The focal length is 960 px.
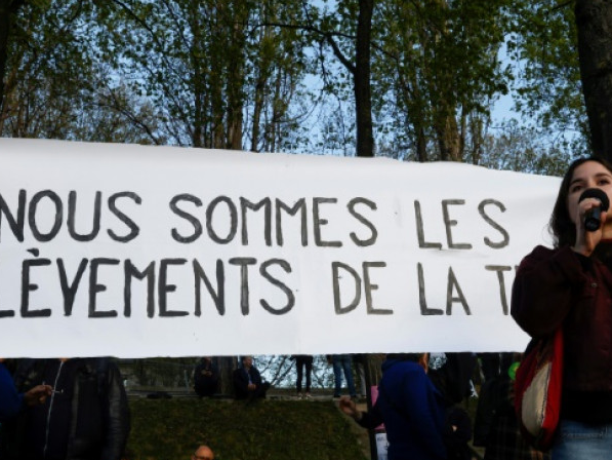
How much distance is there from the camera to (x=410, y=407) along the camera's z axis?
6.84m

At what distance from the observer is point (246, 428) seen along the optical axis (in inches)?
700

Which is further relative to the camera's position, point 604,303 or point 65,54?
point 65,54

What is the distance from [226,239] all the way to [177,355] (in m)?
0.53

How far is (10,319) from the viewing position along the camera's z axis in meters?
3.84

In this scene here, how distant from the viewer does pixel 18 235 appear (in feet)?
13.0

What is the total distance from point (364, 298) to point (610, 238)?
3.91 ft

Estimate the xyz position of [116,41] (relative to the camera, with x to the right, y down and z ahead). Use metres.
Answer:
(-3.34, -3.32, 17.28)

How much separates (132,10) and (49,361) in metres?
11.1

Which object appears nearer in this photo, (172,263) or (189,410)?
(172,263)

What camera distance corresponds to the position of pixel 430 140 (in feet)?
81.8

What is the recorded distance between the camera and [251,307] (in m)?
4.03

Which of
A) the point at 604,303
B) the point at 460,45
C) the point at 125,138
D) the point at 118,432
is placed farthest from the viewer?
the point at 125,138

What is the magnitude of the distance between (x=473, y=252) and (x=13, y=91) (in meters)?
22.3

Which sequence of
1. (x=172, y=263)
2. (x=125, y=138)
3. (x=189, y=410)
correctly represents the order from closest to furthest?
(x=172, y=263), (x=189, y=410), (x=125, y=138)

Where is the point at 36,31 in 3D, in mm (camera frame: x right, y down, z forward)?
(-4796, -3536, 17542)

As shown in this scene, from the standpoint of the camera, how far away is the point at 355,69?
552 inches

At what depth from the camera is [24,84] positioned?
79.7ft

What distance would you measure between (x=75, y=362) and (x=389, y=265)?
3.36 m

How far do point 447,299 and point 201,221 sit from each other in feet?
3.69

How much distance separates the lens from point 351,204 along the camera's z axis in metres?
4.34

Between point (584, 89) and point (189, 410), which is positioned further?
point (189, 410)

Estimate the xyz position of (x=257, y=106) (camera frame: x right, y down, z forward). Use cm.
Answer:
(-132, -339, 2664)
